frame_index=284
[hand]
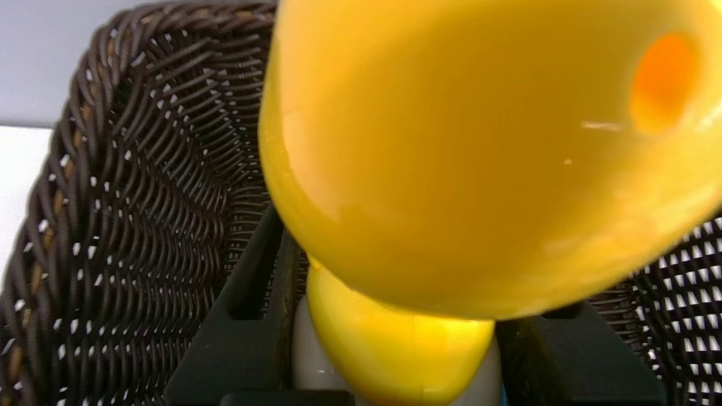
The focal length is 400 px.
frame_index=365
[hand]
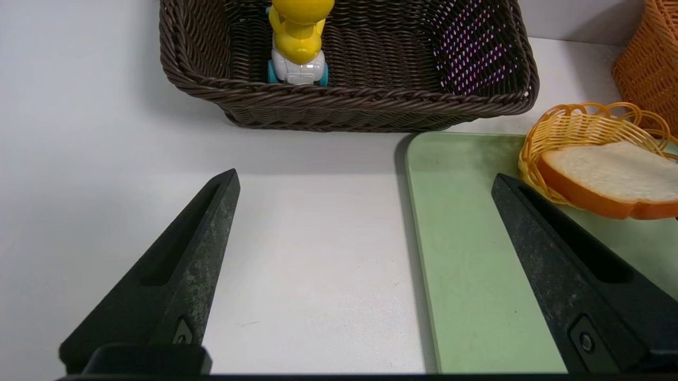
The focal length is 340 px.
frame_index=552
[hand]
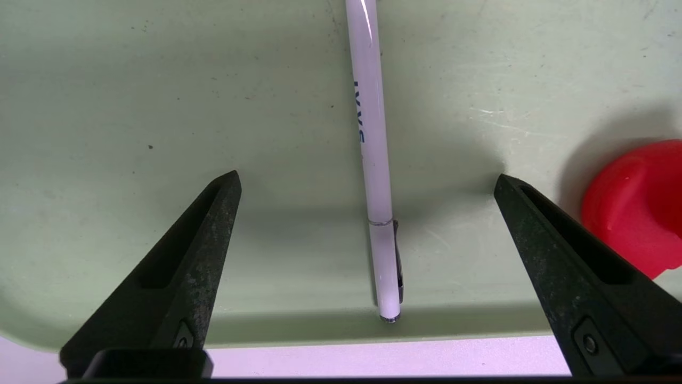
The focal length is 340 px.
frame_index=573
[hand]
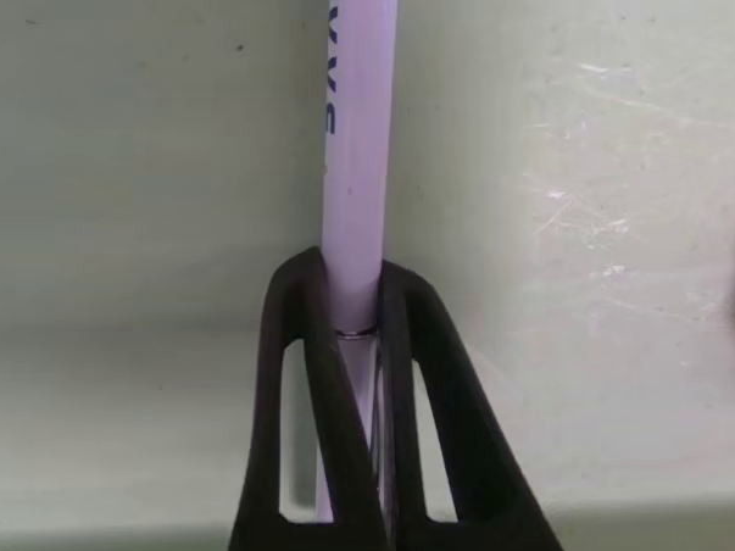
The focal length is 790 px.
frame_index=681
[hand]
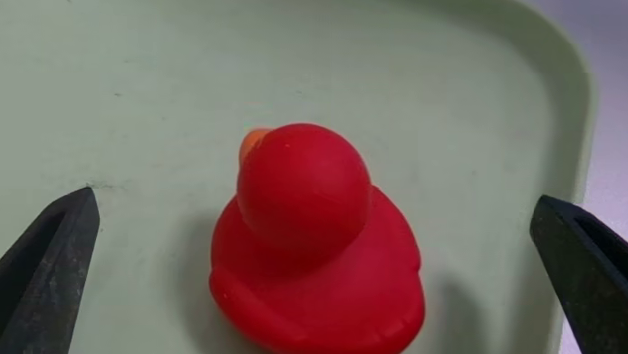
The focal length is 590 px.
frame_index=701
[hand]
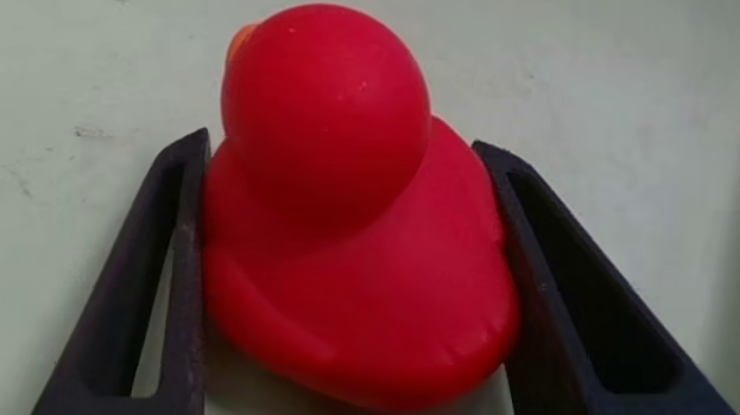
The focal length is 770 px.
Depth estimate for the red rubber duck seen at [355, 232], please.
105mm.
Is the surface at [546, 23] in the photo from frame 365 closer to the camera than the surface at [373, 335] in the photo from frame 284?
No.
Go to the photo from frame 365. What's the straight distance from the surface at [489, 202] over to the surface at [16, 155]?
435mm.
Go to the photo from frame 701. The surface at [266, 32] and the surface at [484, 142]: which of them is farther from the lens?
The surface at [484, 142].
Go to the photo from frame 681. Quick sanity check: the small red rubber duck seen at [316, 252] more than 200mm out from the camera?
No.
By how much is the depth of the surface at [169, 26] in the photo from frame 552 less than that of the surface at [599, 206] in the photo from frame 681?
56mm.
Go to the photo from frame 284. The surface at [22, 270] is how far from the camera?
112mm.
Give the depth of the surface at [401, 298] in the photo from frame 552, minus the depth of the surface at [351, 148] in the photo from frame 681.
29mm.
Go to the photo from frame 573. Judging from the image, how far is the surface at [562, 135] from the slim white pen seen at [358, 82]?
35mm.
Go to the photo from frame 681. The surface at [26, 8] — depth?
175mm.
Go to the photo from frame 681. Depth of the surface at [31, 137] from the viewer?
150mm.
